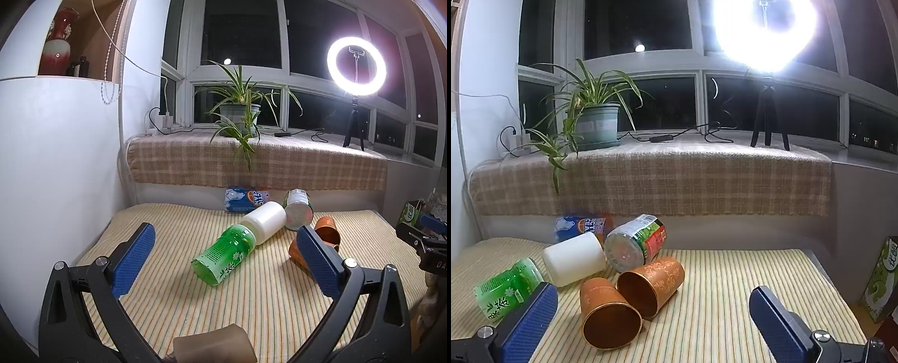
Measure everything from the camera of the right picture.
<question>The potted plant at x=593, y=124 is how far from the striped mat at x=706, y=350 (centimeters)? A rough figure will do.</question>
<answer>about 55 centimeters</answer>
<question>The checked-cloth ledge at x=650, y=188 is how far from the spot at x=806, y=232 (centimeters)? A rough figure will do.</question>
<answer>about 38 centimeters</answer>
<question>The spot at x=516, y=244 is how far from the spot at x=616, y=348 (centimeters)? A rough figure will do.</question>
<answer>about 41 centimeters</answer>
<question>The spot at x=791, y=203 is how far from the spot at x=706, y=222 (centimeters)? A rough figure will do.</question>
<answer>about 19 centimeters</answer>
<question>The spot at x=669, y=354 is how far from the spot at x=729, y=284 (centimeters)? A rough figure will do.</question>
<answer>about 17 centimeters</answer>
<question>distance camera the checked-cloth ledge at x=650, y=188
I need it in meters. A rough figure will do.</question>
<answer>about 0.47 meters</answer>
